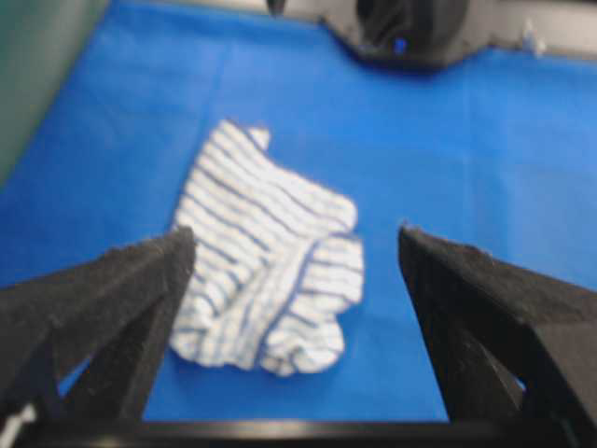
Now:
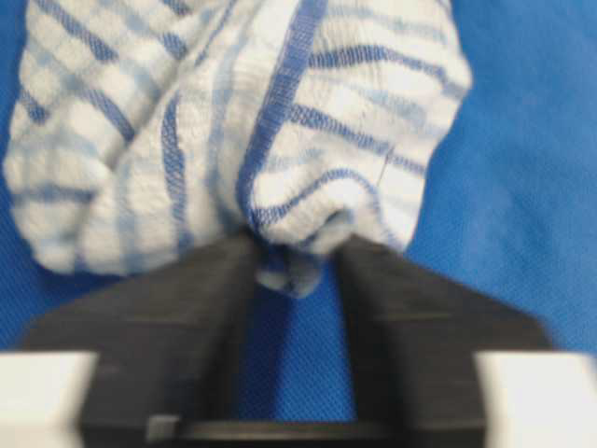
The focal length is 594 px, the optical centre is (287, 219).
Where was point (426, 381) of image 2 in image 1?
on the gripper
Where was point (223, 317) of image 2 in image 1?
on the gripper
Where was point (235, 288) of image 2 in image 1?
on the gripper
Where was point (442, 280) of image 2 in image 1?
on the gripper
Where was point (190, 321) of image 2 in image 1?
on the gripper
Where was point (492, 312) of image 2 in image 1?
on the gripper
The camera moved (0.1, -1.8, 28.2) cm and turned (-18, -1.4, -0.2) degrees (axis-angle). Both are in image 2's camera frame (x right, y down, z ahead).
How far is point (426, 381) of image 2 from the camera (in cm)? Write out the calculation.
In image 1: it moves with the camera, so can't triangulate
Depth ≈ 7.9 cm
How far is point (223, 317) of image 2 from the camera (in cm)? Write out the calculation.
In image 1: it moves with the camera, so can't triangulate
Depth ≈ 11.0 cm
